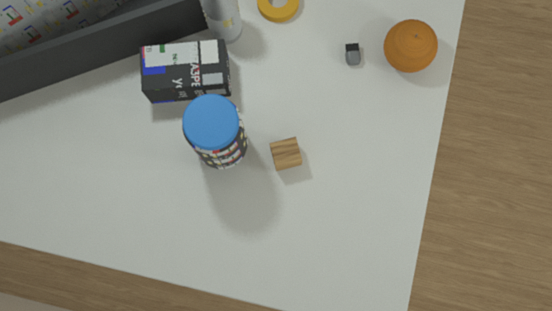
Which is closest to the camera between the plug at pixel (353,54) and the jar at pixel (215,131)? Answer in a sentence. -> The plug at pixel (353,54) and the jar at pixel (215,131) differ in depth, and the closer of them is the jar.
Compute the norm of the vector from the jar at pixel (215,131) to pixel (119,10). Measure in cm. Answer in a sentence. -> The jar at pixel (215,131) and pixel (119,10) are 32.8 cm apart.
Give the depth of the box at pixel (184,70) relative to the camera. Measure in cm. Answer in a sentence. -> Seen from the camera, the box at pixel (184,70) lies at a depth of 88.2 cm.
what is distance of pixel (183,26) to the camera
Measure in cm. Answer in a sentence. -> The depth at pixel (183,26) is 92.7 cm.
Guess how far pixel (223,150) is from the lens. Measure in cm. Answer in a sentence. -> The z-distance from the camera to pixel (223,150) is 80.0 cm.
